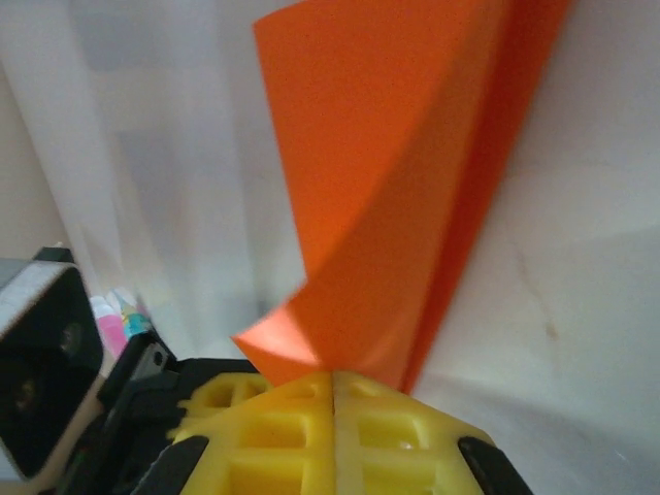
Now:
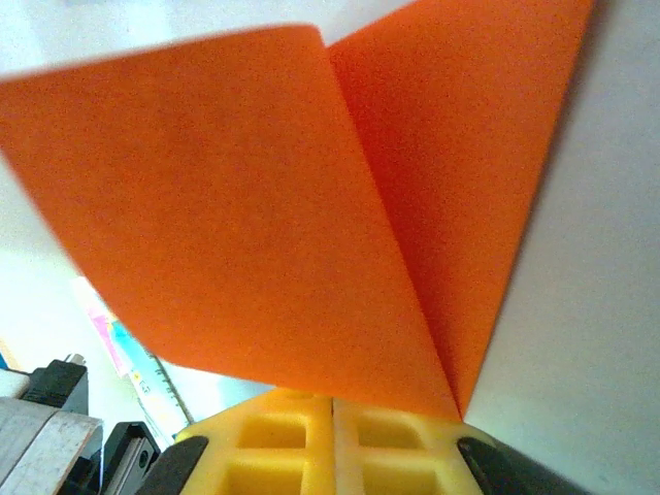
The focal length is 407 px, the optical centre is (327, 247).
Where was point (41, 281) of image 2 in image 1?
hidden
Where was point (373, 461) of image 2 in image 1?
on the gripper
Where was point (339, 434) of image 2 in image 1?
on the gripper
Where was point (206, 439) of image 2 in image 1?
on the gripper
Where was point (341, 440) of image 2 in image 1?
on the gripper
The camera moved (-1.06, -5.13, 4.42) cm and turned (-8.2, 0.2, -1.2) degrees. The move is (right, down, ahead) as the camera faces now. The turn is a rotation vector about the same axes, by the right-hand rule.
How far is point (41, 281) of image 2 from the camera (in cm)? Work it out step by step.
Same point in image 1: hidden, so can't triangulate
Depth by eye ≈ 57.1 cm
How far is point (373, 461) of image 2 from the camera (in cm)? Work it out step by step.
Same point in image 1: it moves with the camera, so can't triangulate
Depth by eye ≈ 5.8 cm
